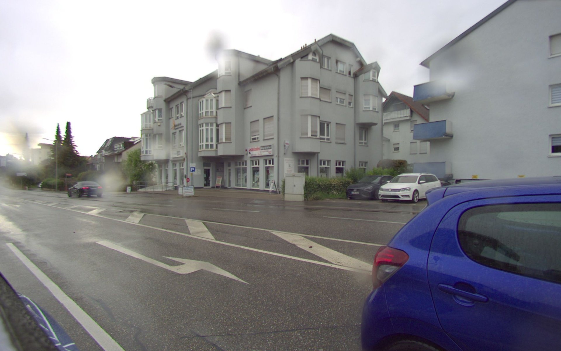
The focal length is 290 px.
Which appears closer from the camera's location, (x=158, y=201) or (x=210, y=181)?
(x=158, y=201)

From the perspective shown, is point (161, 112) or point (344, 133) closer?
point (344, 133)

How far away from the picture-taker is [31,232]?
27.9 feet

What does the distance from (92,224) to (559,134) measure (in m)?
22.4

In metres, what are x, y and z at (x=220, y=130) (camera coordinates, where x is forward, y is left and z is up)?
(26.19, 4.97, 3.81)

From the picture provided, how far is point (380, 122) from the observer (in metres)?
30.0

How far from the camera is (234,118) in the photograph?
25.6 meters

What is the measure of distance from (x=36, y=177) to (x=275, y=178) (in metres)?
81.7

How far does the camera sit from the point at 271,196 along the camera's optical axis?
68.8ft

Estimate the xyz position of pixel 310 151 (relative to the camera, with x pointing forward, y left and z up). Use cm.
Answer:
(2215, -258, 173)

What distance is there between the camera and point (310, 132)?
2228 centimetres

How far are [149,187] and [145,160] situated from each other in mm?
3598

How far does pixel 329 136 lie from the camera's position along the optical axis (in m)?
25.5

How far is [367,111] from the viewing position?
88.5ft

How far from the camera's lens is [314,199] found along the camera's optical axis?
16.5m

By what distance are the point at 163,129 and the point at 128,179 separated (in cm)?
2105

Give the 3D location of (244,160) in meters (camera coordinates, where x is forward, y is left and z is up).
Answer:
(26.13, 2.86, 1.25)

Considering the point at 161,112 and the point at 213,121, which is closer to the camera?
the point at 213,121

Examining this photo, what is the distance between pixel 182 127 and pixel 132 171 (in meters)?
15.1

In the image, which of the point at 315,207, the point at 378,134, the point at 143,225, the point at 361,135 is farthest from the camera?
the point at 361,135

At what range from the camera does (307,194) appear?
16.7m

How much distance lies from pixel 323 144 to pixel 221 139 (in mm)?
9129

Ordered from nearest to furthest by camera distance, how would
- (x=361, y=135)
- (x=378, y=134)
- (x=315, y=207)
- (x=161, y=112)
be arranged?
(x=315, y=207) → (x=378, y=134) → (x=361, y=135) → (x=161, y=112)
